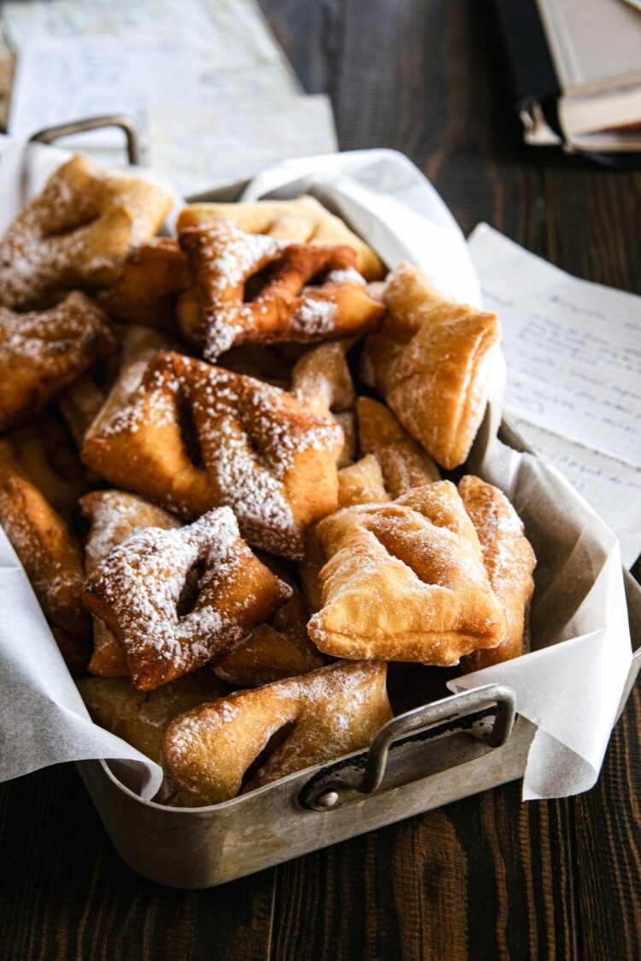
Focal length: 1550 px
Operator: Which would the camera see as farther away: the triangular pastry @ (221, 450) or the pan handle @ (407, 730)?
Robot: triangular pastry
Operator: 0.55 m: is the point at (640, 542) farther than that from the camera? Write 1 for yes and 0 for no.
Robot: 1
